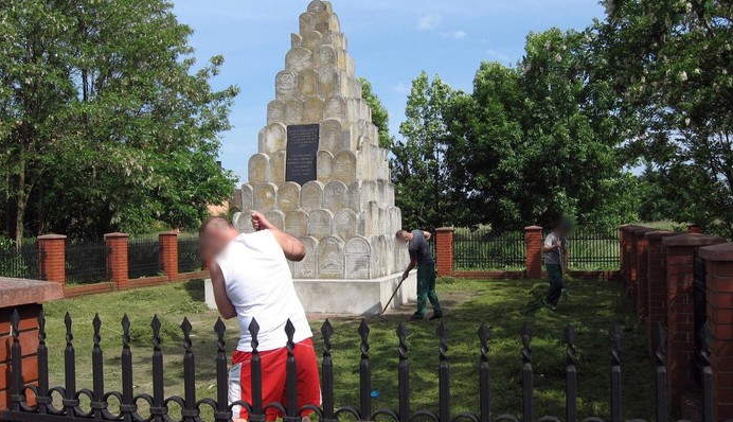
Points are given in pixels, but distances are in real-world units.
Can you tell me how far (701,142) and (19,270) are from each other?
18379 millimetres

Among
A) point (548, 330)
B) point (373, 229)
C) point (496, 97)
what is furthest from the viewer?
point (496, 97)

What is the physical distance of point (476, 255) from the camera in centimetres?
2231

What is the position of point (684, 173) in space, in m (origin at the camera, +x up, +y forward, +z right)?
(1.06, 18.94, 8.99)

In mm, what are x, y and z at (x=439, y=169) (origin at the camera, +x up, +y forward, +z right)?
(2107, 33781, 3655)

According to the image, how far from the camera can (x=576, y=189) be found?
96.8 ft

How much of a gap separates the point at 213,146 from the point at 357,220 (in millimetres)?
21289

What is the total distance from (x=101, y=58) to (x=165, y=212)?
6.83 m

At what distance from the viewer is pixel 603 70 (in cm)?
1530

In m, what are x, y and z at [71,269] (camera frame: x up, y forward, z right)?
(-1.67, 19.00, -8.36)

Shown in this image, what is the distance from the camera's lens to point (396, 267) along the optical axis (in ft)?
48.9

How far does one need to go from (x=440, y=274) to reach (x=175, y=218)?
1392cm

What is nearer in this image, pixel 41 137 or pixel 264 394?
pixel 264 394

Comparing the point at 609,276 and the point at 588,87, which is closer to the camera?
the point at 609,276

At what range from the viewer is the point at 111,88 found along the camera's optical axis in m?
27.8

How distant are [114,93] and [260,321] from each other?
77.0ft

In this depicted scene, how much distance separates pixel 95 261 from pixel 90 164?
5527 millimetres

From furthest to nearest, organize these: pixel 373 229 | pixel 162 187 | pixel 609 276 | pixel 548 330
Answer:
pixel 162 187 → pixel 609 276 → pixel 373 229 → pixel 548 330

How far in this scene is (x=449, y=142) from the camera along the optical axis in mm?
32219

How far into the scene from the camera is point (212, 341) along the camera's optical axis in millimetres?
10273

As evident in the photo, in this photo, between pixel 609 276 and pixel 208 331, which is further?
pixel 609 276

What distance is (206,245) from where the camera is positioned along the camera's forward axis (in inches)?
158

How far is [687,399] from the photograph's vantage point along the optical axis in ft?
16.7
